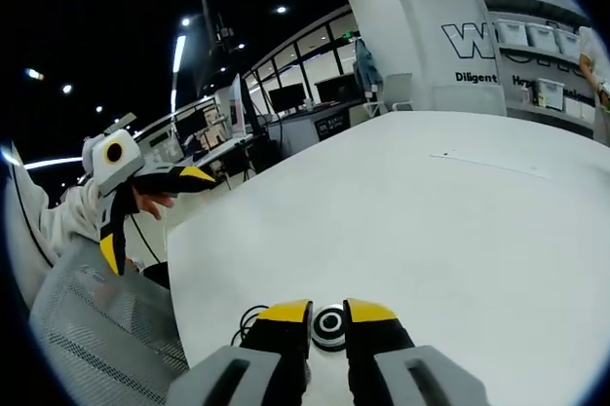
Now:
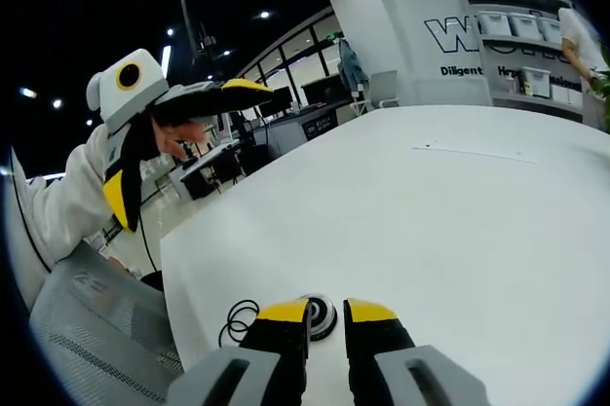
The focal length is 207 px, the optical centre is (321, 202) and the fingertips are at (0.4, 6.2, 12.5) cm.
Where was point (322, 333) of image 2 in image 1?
[339, 347]
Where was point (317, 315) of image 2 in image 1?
[336, 330]
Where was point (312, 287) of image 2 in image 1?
[318, 295]
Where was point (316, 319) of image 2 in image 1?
[334, 333]
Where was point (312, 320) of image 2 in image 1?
[329, 334]
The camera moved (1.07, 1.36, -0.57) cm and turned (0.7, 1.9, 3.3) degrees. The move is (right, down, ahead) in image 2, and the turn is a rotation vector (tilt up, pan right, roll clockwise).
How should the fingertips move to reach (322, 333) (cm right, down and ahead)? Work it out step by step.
Same point in image 1: (339, 347)
Lens distortion: too large to triangulate
Depth by eye ≈ 14.6 cm
Right of the camera ≈ 0.1 cm
Down from the camera ≈ 10.8 cm
Offset = (right, down, depth) - fingertips = (0.1, 10.8, 14.6) - (0.4, 6.2, 12.5) = (-0.3, 4.6, 2.1) cm
Would closing now pinch that exact spot? no
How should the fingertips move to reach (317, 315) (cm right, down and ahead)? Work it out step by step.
Same point in image 1: (336, 330)
Lens distortion: too large to triangulate
Depth by eye ≈ 15.3 cm
Right of the camera ≈ -0.4 cm
Down from the camera ≈ 9.4 cm
Offset = (right, down, depth) - fingertips = (-0.4, 9.4, 15.3) - (0.4, 6.2, 12.5) = (-0.8, 3.2, 2.8) cm
Would closing now pinch that exact spot? no
